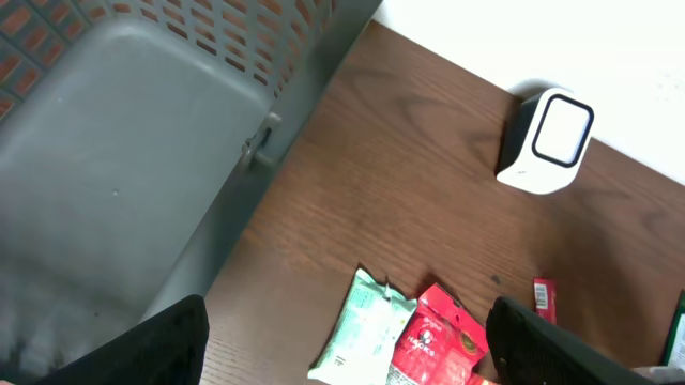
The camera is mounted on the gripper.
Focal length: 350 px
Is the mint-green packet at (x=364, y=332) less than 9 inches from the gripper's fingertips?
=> No.
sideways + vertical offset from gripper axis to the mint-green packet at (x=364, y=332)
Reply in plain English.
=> The sideways and vertical offset from the gripper's axis to the mint-green packet at (x=364, y=332) is 0.9 inches right and 9.5 inches down.
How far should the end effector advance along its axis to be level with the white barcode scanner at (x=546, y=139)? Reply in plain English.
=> The white barcode scanner at (x=546, y=139) lies ahead of the gripper tips, along the gripper axis, by 14.2 inches.
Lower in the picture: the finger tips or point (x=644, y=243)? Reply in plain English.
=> In the picture, the finger tips appear lower than point (x=644, y=243).
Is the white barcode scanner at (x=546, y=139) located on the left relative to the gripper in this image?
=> No.
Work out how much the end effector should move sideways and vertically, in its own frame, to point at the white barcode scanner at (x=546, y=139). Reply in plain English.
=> The sideways and vertical offset from the gripper's axis to the white barcode scanner at (x=546, y=139) is 10.2 inches right and 2.4 inches down.
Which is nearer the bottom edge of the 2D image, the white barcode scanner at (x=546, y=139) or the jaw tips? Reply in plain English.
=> The jaw tips are nearer the bottom of the 2D image than the white barcode scanner at (x=546, y=139).
